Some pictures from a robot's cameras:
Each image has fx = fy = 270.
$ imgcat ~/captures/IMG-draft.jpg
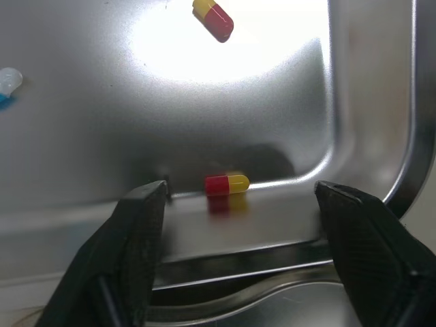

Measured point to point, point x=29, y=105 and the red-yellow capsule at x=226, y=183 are 9 cm apart.
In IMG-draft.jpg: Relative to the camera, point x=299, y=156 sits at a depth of 12 cm.
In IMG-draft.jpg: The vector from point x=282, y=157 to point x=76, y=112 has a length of 9 cm.
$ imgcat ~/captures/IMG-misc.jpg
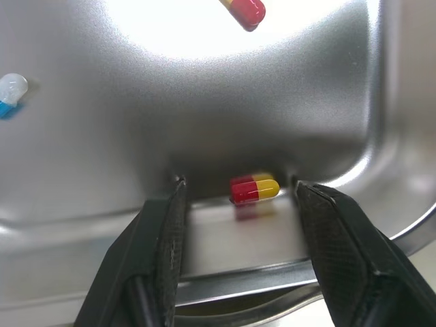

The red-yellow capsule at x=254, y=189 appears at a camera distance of 10 cm.
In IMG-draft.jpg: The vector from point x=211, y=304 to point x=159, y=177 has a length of 5 cm.
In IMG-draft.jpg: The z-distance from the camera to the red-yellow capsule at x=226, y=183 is 11 cm.
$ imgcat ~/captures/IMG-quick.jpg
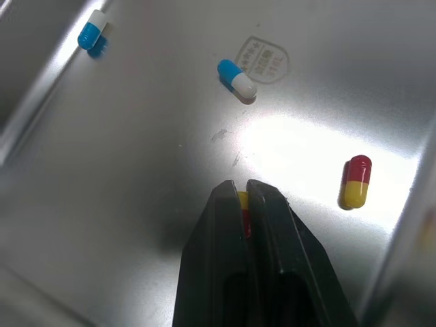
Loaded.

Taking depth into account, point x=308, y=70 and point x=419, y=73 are 4 cm apart.
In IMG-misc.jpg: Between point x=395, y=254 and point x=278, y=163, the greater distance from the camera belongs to point x=278, y=163.
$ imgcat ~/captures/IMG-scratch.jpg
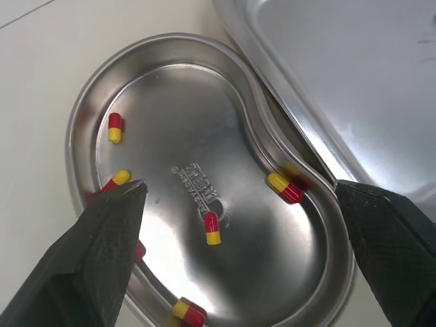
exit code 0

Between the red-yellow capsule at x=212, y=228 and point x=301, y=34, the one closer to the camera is the red-yellow capsule at x=212, y=228.
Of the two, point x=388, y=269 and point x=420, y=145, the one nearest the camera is point x=388, y=269.
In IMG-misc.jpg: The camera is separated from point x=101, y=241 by 10 cm.
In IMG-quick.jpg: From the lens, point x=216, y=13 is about 13 cm away.
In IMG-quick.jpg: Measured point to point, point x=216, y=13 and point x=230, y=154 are 7 cm apart.
